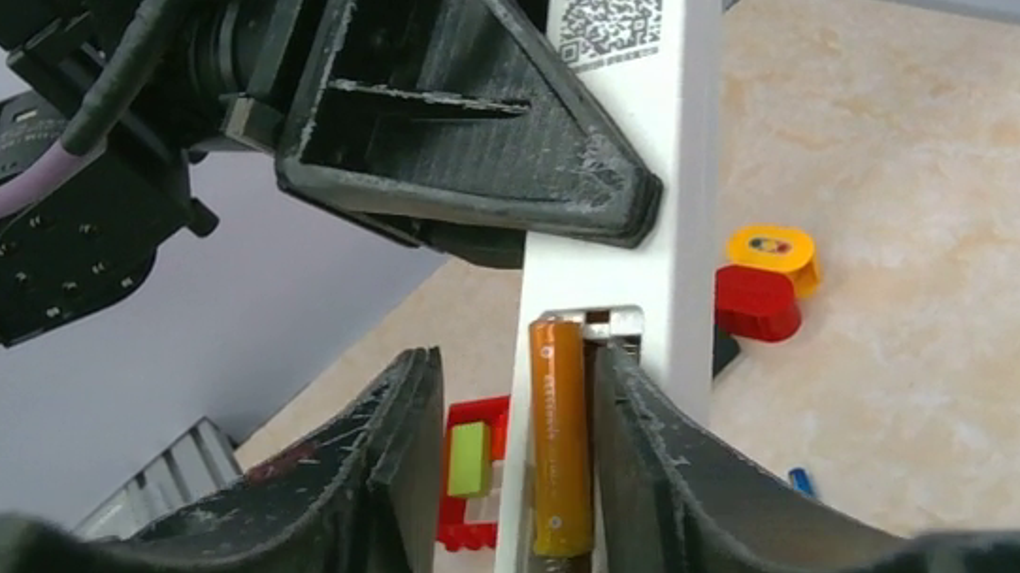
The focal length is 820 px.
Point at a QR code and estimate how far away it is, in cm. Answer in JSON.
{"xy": [611, 17], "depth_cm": 17.3}
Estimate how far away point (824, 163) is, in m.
0.65
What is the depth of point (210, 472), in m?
0.70
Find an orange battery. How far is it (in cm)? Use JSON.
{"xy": [562, 485], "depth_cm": 14.7}
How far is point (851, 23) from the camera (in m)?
0.76
